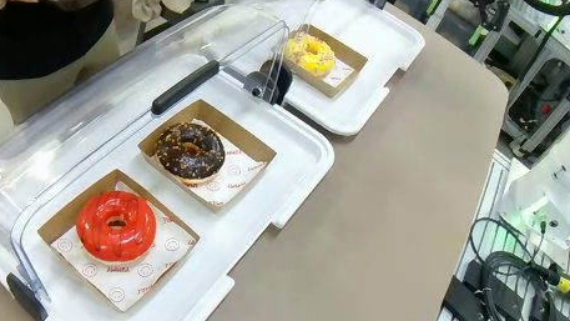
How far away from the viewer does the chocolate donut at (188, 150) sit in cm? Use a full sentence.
Measured from the camera, the chocolate donut at (188, 150) is 59.2 centimeters away.
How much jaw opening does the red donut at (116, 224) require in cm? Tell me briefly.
In reality, the red donut at (116, 224) is 9.1 centimeters wide.
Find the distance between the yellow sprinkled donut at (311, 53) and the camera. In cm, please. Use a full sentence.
Relative to the camera, the yellow sprinkled donut at (311, 53) sits at a depth of 76.9 centimeters.
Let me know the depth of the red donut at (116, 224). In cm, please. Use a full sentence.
Seen from the camera, the red donut at (116, 224) lies at a depth of 51.2 centimeters.
